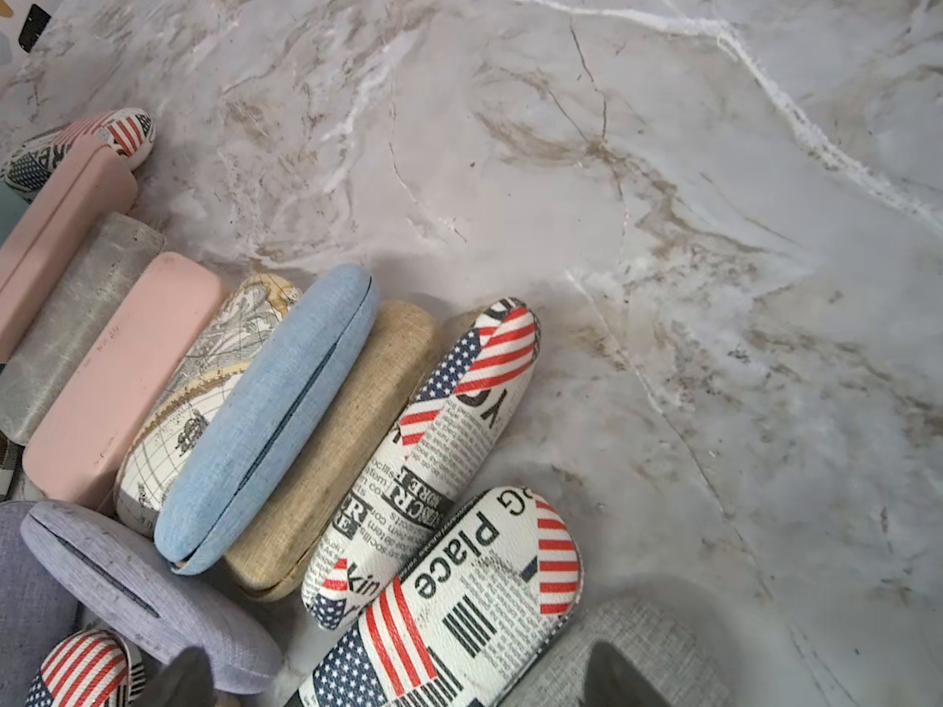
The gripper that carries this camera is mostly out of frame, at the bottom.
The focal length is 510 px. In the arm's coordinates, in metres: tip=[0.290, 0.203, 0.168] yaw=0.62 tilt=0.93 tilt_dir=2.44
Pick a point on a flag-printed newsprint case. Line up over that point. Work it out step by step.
Flag-printed newsprint case: pixel (430, 657)
Spot straight below the gripper: (497, 651)
Offset right in the image: about -0.027 m
Offset up in the image: about -0.003 m
Image right, in the arm's axes = (cos(yaw), sin(yaw)) = (cos(0.62), sin(0.62)) = (0.814, 0.581)
Image up, in the arm's axes = (-sin(yaw), cos(yaw)) = (-0.581, 0.814)
Move = offset right * image right + offset up * image up = -0.027 * (0.814, 0.581) + (-0.003) * (-0.581, 0.814) = (-0.020, -0.018) m
New position = tip + move = (0.290, 0.203) + (-0.020, -0.018) = (0.270, 0.185) m
Length of the move = sqrt((-0.020)^2 + (-0.018)^2) = 0.027 m
Lined up to begin with (within 0.02 m)? 0.027 >= 0.02, so no
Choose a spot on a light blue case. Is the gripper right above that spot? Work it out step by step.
Light blue case: pixel (285, 391)
Spot straight below the gripper: (497, 651)
Offset right in the image: about -0.082 m
Offset up in the image: about 0.098 m
Image right, in the arm's axes = (cos(yaw), sin(yaw)) = (cos(0.62), sin(0.62)) = (0.814, 0.581)
Image up, in the arm's axes = (-sin(yaw), cos(yaw)) = (-0.581, 0.814)
Move = offset right * image right + offset up * image up = -0.082 * (0.814, 0.581) + 0.098 * (-0.581, 0.814) = (-0.124, 0.032) m
New position = tip + move = (0.290, 0.203) + (-0.124, 0.032) = (0.166, 0.235) m
Length of the move = sqrt((-0.124)^2 + 0.032^2) = 0.128 m
Lined up (within 0.02 m)? 0.128 >= 0.02, so no
